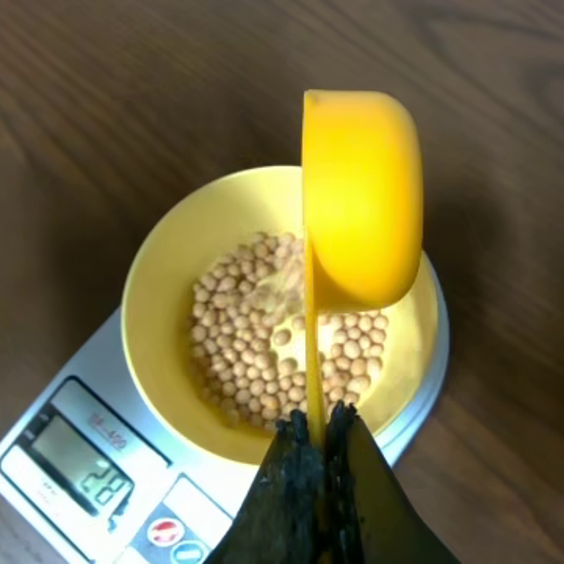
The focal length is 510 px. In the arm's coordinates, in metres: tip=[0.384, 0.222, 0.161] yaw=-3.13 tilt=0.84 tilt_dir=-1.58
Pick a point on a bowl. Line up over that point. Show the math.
Bowl: pixel (246, 202)
Spot straight below the gripper: (300, 487)
Error right in the picture ≈ -0.025 m
Error up in the picture ≈ 0.112 m
Picture right, in the arm's axes = (cos(yaw), sin(yaw)) = (cos(-3.13), sin(-3.13)) = (-1.000, -0.012)
Picture up, in the arm's axes = (-sin(yaw), cos(yaw)) = (0.012, -1.000)
Move = error right × picture right + error up × picture up = -0.025 × (-1.000, -0.012) + 0.112 × (0.012, -1.000) = (0.026, -0.112) m
Target = tip + move = (0.384, 0.222) + (0.026, -0.112) = (0.410, 0.110) m
Distance to move = √(0.026² + (-0.112)²) = 0.115 m
Lined up to begin with (within 0.02 m)? 0.115 ≥ 0.02, so no
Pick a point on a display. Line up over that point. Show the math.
Display: pixel (97, 486)
Spot straight below the gripper: (300, 487)
Error right in the picture ≈ -0.093 m
Error up in the picture ≈ -0.001 m
Picture right, in the arm's axes = (cos(yaw), sin(yaw)) = (cos(-3.13), sin(-3.13)) = (-1.000, -0.012)
Picture up, in the arm's axes = (-sin(yaw), cos(yaw)) = (0.012, -1.000)
Move = error right × picture right + error up × picture up = -0.093 × (-1.000, -0.012) + (-0.001) × (0.012, -1.000) = (0.093, 0.002) m
Target = tip + move = (0.384, 0.222) + (0.093, 0.002) = (0.477, 0.224) m
Distance to move = √(0.093² + 0.002²) = 0.093 m
Lined up to begin with (within 0.02 m)? 0.093 ≥ 0.02, so no
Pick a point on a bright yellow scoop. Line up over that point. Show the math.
Bright yellow scoop: pixel (362, 182)
Spot straight below the gripper: (300, 487)
Error right in the picture ≈ 0.013 m
Error up in the picture ≈ 0.060 m
Picture right, in the arm's axes = (cos(yaw), sin(yaw)) = (cos(-3.13), sin(-3.13)) = (-1.000, -0.012)
Picture up, in the arm's axes = (-sin(yaw), cos(yaw)) = (0.012, -1.000)
Move = error right × picture right + error up × picture up = 0.013 × (-1.000, -0.012) + 0.060 × (0.012, -1.000) = (-0.012, -0.060) m
Target = tip + move = (0.384, 0.222) + (-0.012, -0.060) = (0.372, 0.162) m
Distance to move = √((-0.012)² + (-0.060)²) = 0.061 m
Lined up to begin with (within 0.02 m)? 0.061 ≥ 0.02, so no
